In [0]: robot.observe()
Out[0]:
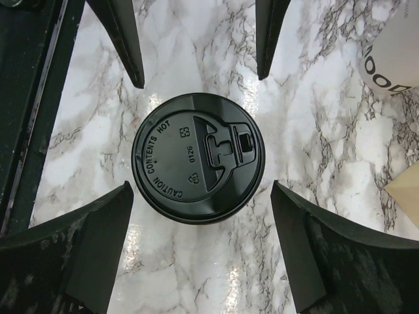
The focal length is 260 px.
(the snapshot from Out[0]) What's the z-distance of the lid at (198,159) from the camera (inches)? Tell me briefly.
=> I'd estimate 6.4 inches.
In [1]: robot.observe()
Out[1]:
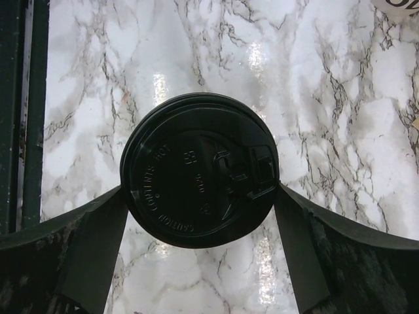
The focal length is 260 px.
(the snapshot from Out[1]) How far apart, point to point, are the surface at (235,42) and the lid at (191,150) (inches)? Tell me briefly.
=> Somewhere around 7.0 inches.
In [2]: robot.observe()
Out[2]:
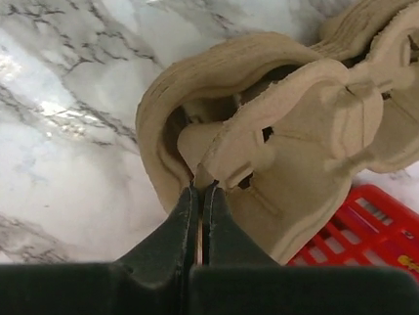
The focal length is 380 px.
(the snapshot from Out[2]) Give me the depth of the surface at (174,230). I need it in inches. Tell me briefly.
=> 3.9 inches.
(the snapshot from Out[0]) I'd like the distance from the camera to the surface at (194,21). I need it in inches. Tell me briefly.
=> Close to 12.2 inches.
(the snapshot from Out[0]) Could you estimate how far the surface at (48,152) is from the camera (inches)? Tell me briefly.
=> The surface at (48,152) sits about 11.3 inches away.
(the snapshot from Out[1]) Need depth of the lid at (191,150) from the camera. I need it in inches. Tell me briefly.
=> That's 5.2 inches.
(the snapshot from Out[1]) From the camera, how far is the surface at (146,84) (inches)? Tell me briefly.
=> Somewhere near 10.6 inches.
